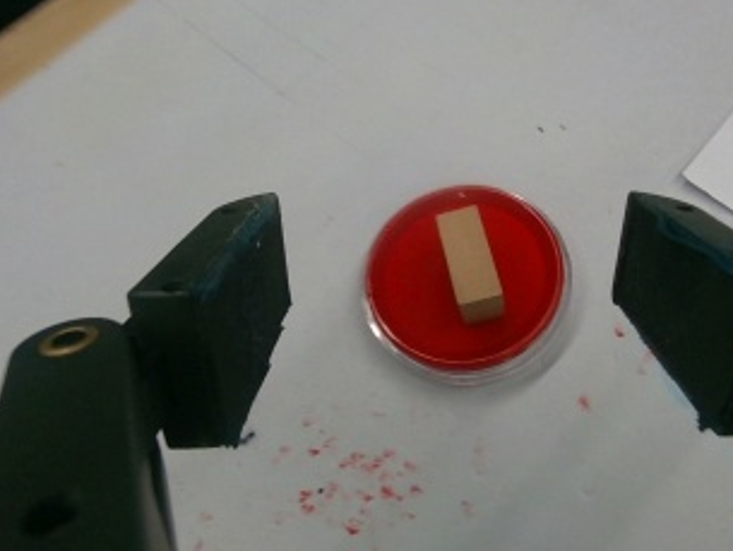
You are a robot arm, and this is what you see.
est. length of the small wooden block at column 462, row 232: 3.9 cm.
breadth of the small wooden block at column 462, row 232: 1.5 cm.
the round red ink dish grasp width: 7.6 cm.
range the round red ink dish at column 465, row 352 to the small wooden block at column 462, row 232: 4.3 cm.
